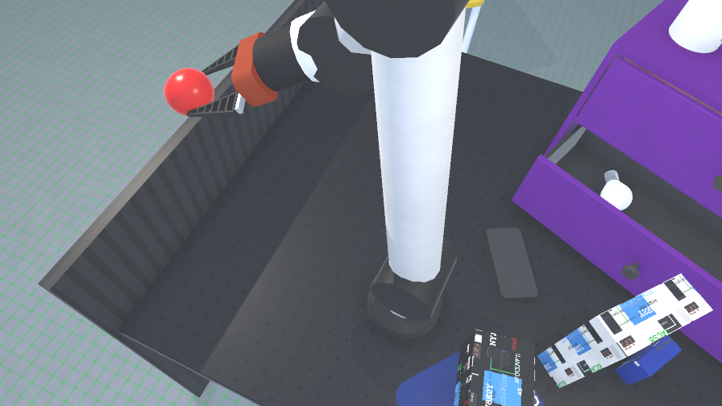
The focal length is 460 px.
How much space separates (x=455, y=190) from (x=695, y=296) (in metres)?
0.461

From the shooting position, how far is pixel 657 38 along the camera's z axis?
0.764m

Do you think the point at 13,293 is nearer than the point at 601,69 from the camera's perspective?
No

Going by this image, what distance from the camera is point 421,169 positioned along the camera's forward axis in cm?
46.7

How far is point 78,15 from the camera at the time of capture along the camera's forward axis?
215.6cm

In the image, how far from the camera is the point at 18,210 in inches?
62.63

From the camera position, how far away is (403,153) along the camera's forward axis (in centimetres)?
45.2

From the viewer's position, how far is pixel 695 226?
3.115 ft

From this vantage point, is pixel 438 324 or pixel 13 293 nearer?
pixel 438 324

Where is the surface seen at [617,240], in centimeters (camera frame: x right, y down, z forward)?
(45.6, 6.7, 81.5)

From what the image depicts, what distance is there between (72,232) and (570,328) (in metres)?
1.545

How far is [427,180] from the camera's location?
0.482 m

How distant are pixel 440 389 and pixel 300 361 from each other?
303 mm

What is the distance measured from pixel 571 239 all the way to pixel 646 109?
0.272 m

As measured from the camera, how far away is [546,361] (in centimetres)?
78.2

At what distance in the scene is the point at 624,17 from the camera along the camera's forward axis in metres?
2.372

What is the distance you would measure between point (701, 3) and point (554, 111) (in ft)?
1.423

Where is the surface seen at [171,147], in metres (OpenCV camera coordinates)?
(-0.310, -0.091, 0.749)

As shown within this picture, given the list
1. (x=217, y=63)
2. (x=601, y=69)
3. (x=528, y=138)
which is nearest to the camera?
(x=217, y=63)

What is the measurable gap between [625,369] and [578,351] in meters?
0.157

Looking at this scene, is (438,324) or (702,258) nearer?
(438,324)

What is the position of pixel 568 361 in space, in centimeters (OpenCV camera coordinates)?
(32.7, 24.9, 72.2)

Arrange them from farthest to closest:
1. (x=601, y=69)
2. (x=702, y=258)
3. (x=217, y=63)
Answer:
(x=702, y=258) > (x=601, y=69) > (x=217, y=63)
